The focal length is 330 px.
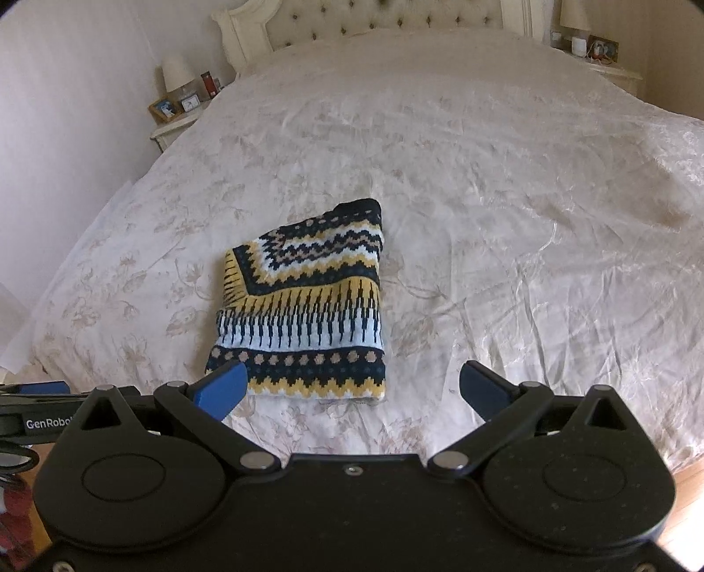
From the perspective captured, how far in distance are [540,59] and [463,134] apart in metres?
0.649

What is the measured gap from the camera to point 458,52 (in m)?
0.929

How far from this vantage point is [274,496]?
1.87 inches

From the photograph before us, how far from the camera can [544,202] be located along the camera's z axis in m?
0.445

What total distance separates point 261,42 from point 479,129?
4.708 ft

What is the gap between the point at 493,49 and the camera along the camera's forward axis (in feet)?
2.925

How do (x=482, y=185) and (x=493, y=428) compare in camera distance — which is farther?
(x=482, y=185)

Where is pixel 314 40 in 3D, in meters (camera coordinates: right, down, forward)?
(-0.234, -1.340, 1.323)

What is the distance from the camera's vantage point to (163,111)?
1.336 metres

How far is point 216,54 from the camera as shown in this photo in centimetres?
128.3

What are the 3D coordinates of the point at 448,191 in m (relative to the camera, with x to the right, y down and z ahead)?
(0.147, -0.172, 0.507)

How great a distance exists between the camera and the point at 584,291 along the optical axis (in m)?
0.341

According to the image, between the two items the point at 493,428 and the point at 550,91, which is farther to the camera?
the point at 550,91

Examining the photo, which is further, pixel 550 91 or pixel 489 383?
pixel 550 91

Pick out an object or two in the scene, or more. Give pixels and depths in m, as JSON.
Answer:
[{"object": "tufted headboard", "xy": [387, 17], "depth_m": 1.226}]

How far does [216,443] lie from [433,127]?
727 millimetres

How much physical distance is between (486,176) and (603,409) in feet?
1.723

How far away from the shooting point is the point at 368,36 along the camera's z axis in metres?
1.195
